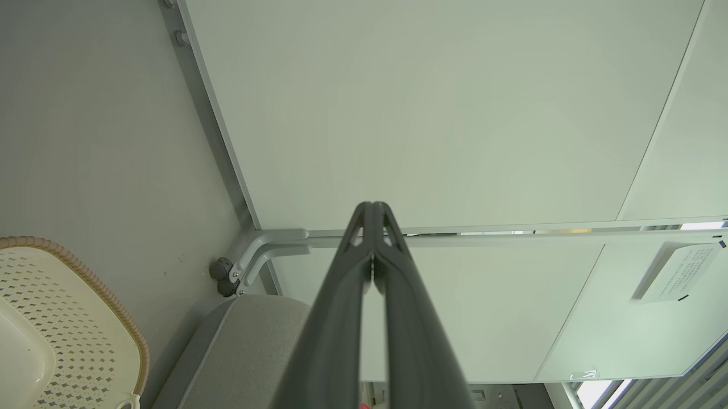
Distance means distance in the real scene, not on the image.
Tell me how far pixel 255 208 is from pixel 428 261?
60.8cm

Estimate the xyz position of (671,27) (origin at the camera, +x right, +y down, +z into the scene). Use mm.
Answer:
(663, -365, 558)

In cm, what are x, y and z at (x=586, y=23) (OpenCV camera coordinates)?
(47.1, -36.8, 57.0)

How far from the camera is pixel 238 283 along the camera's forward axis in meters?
0.83

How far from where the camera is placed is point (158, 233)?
60.8 centimetres

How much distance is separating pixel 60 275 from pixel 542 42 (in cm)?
91.5

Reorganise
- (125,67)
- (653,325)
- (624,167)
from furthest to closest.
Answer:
(653,325) > (624,167) > (125,67)

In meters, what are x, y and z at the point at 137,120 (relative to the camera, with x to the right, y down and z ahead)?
(-0.473, -0.157, 0.562)

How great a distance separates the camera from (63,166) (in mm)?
422

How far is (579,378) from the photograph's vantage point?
4.198 ft

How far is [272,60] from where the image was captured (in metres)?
0.65

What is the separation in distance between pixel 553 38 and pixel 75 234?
99.1 centimetres

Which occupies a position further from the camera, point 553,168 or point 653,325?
point 653,325

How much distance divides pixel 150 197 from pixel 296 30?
0.49 metres

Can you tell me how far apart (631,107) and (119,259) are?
1177 millimetres

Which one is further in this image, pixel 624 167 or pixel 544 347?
pixel 544 347

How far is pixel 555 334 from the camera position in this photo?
46.21 inches

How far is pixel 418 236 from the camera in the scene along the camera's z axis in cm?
92.8

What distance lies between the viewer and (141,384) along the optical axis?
37.7cm

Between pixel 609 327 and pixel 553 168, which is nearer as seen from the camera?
pixel 553 168

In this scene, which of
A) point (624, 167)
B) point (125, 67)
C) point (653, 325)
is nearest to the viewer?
point (125, 67)

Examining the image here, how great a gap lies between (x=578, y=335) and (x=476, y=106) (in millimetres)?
1155

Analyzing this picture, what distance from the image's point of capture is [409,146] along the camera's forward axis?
29.56 inches
